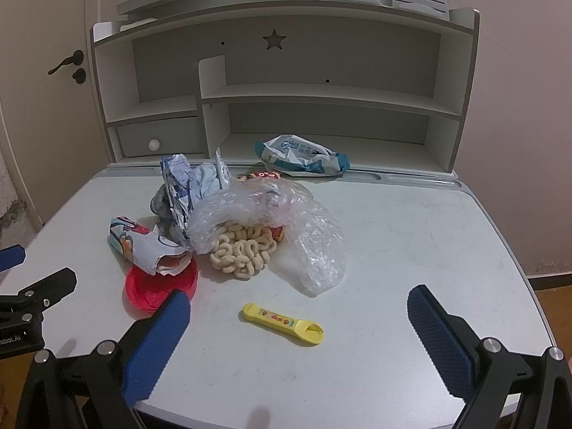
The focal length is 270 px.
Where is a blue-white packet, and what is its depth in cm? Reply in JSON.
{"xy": [302, 156], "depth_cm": 42.0}
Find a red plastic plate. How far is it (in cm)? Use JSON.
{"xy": [154, 287], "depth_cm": 25.2}
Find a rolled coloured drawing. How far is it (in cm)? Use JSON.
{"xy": [141, 248], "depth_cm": 24.3}
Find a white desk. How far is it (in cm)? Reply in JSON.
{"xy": [428, 237], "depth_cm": 32.5}
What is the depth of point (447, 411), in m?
0.152
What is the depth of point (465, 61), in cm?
35.2
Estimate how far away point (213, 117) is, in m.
0.494
